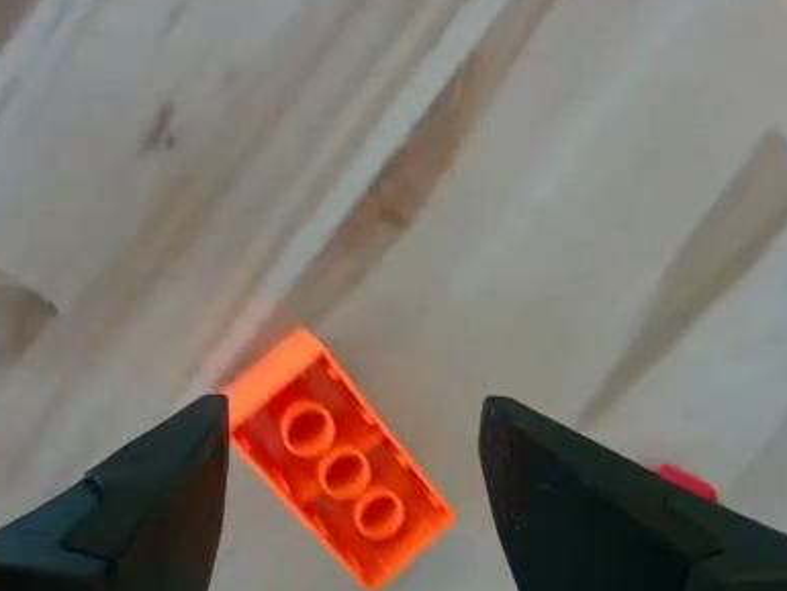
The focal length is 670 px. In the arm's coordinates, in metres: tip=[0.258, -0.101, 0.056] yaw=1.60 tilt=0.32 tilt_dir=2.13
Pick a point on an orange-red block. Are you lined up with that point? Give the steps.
Orange-red block: at (315, 442)
Where the gripper would land: (282, 350)
Offset right in the picture ≈ 0.007 m
Offset up in the picture ≈ -0.023 m
Picture right, in the arm's axes = (cos(yaw), sin(yaw)) = (cos(1.60), sin(1.60)) = (-0.029, 1.000)
Picture up, in the arm's axes = (-sin(yaw), cos(yaw)) = (-1.000, -0.029)
Move = offset right × picture right + offset up × picture up = 0.007 × (-0.029, 1.000) + (-0.023) × (-1.000, -0.029) = (0.023, 0.008) m
Target = tip + move = (0.258, -0.101) + (0.023, 0.008) = (0.281, -0.093) m
Length of the move = √(0.023² + 0.008²) = 0.024 m
Lined up (within 0.02 m)? 0.024 ≥ 0.02, so no
